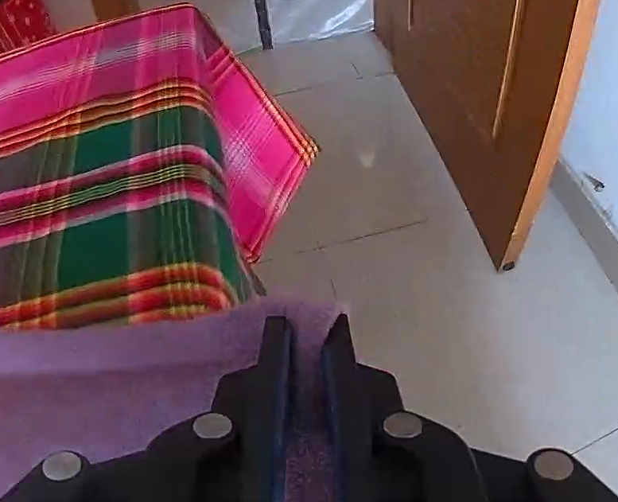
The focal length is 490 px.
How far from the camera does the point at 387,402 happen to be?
87 mm

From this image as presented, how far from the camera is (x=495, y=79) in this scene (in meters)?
0.807

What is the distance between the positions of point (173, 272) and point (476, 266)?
90.5 centimetres

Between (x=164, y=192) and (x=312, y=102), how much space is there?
1.234m

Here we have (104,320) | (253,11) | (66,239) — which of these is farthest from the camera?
(253,11)

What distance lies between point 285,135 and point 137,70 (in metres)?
0.199

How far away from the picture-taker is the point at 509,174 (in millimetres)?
843

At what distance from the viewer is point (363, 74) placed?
4.750 feet

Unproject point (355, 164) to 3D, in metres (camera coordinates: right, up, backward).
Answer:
(0.116, 0.217, -1.212)

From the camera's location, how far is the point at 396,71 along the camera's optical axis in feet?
4.674

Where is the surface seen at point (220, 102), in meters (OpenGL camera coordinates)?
(-0.073, 0.122, -0.386)

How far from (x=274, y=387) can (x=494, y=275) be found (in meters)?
0.974

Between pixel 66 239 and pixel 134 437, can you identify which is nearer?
pixel 134 437

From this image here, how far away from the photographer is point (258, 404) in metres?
0.084

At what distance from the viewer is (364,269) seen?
1024 millimetres

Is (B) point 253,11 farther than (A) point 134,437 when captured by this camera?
Yes

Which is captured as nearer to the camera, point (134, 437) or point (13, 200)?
point (134, 437)

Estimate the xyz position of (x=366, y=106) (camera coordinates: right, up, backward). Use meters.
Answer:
(0.164, 0.411, -1.345)

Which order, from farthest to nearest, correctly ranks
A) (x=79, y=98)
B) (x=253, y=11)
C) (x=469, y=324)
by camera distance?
(x=253, y=11)
(x=469, y=324)
(x=79, y=98)

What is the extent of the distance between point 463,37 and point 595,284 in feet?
1.961

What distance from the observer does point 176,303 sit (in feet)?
0.591

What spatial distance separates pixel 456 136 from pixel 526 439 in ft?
2.220

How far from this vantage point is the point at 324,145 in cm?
126.2
